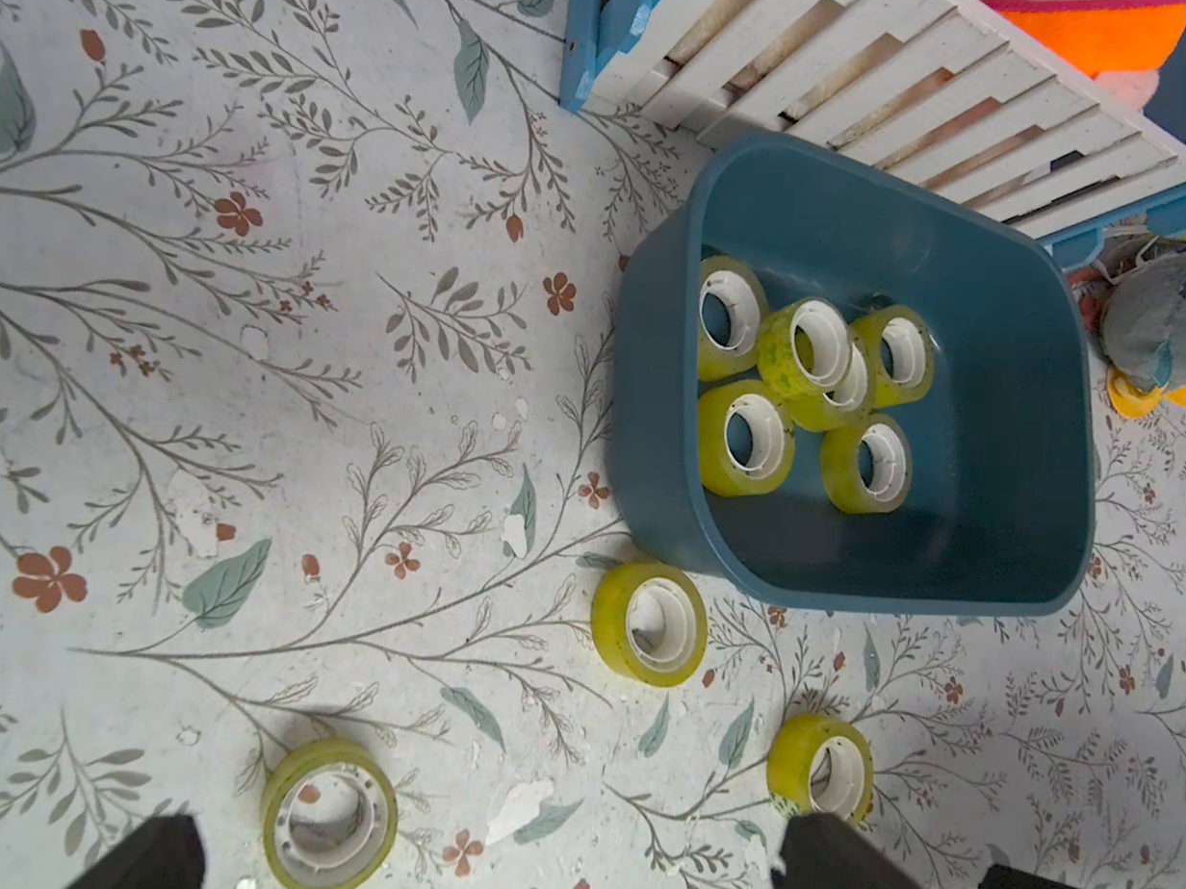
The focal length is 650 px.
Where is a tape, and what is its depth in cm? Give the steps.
Position in the image: (332, 811)
Opposite edges: (265, 819), (397, 819)
Span in pixels = 397 − 265 = 132 px
Real span ≈ 4.2 cm
Depth = focal length × real span / span in pixels = 650 × 4.2 / 132 = 20.7 cm
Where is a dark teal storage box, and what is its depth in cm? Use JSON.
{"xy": [838, 234], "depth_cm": 30.1}
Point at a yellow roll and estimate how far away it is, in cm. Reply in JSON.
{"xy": [819, 767], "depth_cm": 32.2}
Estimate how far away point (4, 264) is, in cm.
19.8
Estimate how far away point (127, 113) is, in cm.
21.4
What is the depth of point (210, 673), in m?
0.21
